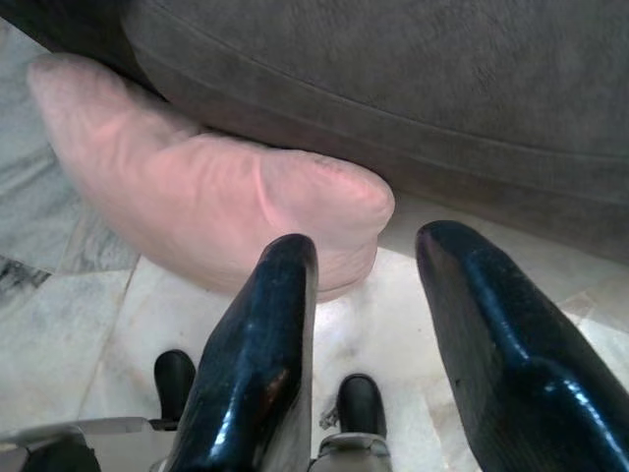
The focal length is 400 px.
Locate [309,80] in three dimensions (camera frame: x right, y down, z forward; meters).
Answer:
(-0.002, -0.108, 0.288)

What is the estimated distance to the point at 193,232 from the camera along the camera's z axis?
0.432 meters

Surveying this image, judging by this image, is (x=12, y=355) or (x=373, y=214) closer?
(x=373, y=214)

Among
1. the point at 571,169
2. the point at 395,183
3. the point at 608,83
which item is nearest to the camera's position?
the point at 608,83

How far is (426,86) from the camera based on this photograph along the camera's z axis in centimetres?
26.8

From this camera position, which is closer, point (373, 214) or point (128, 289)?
point (373, 214)

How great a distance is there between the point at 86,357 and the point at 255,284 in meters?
0.770

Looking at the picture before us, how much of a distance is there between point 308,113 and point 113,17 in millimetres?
163

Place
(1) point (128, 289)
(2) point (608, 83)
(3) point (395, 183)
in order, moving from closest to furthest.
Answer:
(2) point (608, 83)
(3) point (395, 183)
(1) point (128, 289)

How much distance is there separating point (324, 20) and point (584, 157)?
0.205 m

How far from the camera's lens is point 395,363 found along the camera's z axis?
0.629 meters

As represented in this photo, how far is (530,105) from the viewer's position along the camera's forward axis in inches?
10.19

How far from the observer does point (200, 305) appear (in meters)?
0.684

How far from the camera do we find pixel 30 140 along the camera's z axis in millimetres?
771

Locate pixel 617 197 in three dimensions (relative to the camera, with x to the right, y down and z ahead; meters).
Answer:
(0.232, -0.023, 0.294)

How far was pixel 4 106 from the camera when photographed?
79.3 cm

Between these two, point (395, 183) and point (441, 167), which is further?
point (395, 183)

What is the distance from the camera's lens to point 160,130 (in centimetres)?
42.7

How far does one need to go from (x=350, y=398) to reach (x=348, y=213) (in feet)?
1.153

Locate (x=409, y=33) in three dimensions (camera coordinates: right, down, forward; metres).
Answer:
(0.063, -0.126, 0.255)

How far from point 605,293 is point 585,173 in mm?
465

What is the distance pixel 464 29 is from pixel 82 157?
38.8 centimetres

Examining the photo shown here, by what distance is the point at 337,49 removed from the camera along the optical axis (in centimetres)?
27.0
